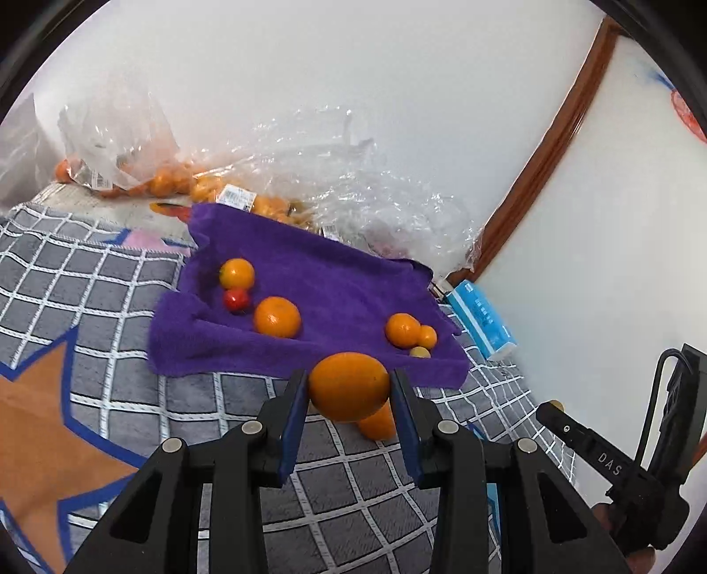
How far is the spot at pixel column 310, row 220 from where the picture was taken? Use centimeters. 39.9 centimeters.
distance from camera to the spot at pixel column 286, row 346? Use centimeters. 19.3 centimeters.
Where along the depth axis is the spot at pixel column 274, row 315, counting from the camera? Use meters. 0.215 meters.
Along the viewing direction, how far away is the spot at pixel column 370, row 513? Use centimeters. 14.9 centimeters.
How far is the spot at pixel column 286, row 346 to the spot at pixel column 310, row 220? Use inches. 10.3 inches.
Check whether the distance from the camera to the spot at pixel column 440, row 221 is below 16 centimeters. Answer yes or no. No.
